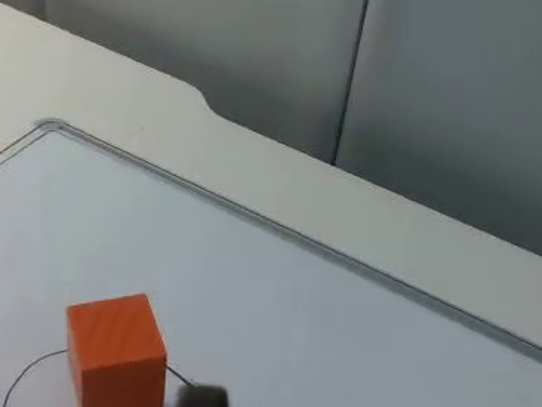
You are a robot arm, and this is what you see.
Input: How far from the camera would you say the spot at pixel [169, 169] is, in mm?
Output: Roughly 782mm from the viewpoint.
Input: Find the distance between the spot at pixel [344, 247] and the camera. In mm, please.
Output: It's about 747mm away.
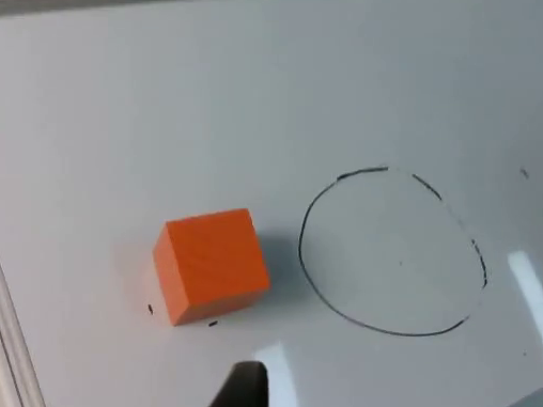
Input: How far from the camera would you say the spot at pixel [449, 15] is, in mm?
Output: Roughly 590mm from the viewpoint.
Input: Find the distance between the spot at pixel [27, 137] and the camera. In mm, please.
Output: It's about 409mm away.
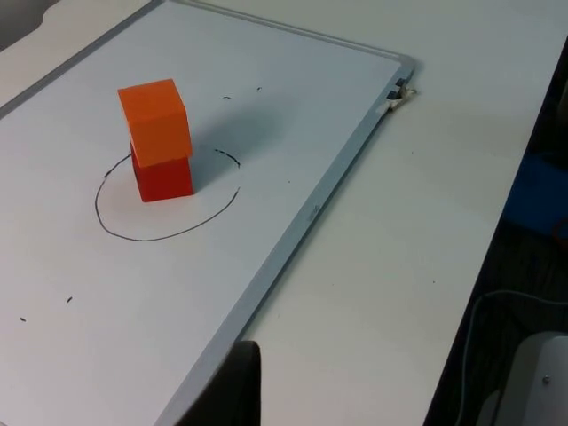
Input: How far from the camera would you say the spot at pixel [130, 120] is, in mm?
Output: Roughly 452mm from the viewpoint.
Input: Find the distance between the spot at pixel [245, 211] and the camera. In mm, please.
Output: It's about 521mm away.
